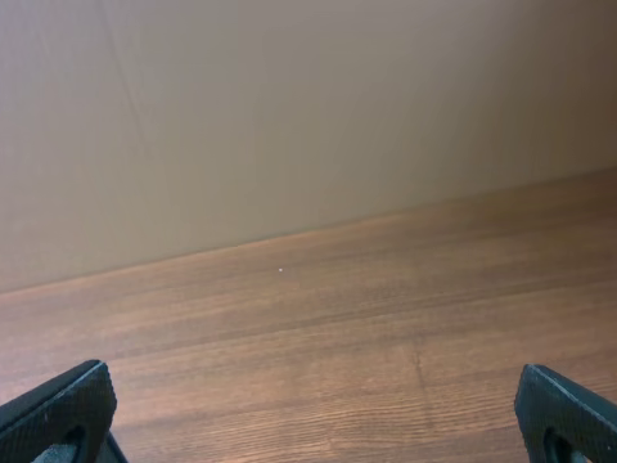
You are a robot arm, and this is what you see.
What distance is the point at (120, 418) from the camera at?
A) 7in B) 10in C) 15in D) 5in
C) 15in
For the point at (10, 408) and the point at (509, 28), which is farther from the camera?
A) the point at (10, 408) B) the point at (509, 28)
B) the point at (509, 28)
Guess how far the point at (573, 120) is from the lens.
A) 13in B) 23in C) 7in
B) 23in
